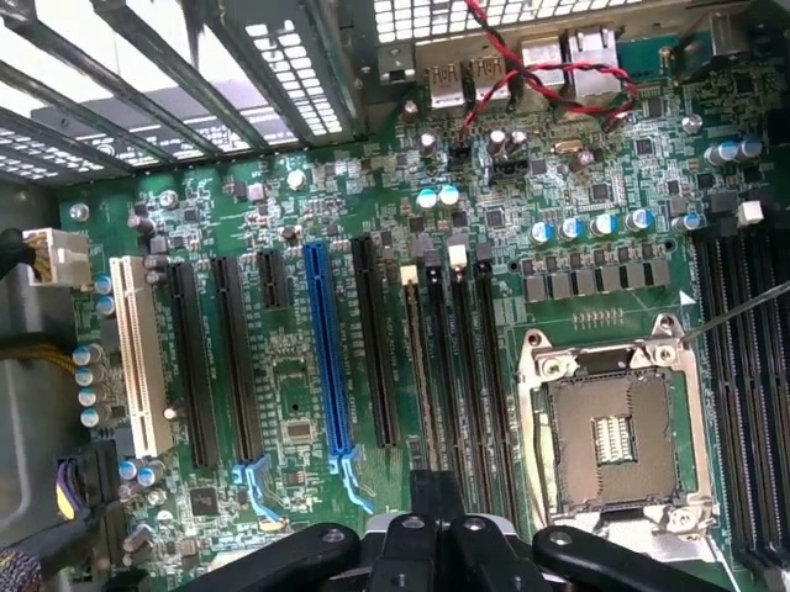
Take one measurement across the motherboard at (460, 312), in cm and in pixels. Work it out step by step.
Actual size ≈ 28.1 cm
Edges: (76, 313), (715, 312)
Apparent size = √((715 - 76)² + (313 - 312)²) = 639 px
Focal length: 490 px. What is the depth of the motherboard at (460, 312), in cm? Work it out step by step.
Depth = focal length · actual size / apparent size = 490 · 28.1 / 639 = 21.5 cm
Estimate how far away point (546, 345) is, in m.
0.210
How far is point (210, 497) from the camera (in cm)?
21.8
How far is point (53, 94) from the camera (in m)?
0.140
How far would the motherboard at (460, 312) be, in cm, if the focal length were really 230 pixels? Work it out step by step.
Depth = focal length · actual size / apparent size = 230 · 28.1 / 639 = 10.1 cm
